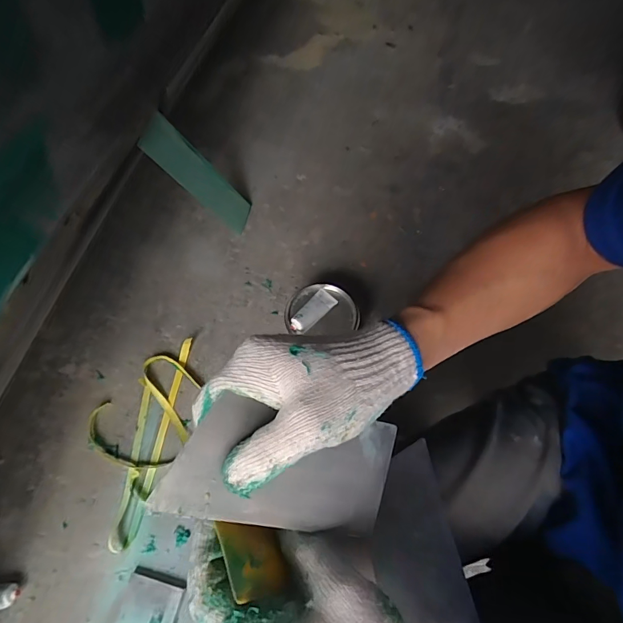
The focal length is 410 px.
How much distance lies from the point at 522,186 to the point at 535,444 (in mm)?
873

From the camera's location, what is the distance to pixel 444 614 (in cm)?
31.4

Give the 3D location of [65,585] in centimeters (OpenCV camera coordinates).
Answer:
(-41.5, 46.3, 69.5)

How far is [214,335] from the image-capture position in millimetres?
890

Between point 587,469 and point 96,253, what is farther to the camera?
point 96,253

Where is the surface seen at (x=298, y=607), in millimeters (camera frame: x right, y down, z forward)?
(-7, 157, 219)

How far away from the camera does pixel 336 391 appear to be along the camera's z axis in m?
0.220

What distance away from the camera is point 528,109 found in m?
1.146

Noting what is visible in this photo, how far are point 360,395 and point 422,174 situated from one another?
3.322ft

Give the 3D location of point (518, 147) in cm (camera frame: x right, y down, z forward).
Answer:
(55.2, -43.7, 109.7)

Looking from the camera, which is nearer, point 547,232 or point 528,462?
point 547,232

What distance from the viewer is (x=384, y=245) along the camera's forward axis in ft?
3.304

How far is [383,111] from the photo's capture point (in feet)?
3.790

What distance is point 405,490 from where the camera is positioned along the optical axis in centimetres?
34.9

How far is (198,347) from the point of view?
2.881 feet

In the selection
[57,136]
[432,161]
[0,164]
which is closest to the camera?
[0,164]

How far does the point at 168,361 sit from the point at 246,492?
69.3 centimetres

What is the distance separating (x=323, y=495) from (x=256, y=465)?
0.204ft

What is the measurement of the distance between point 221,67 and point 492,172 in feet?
2.691

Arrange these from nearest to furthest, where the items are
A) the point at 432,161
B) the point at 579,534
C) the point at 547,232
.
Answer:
the point at 547,232
the point at 579,534
the point at 432,161

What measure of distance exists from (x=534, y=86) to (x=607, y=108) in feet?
0.748

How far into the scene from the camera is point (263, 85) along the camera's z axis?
3.869 ft

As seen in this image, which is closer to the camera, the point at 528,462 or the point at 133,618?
the point at 528,462
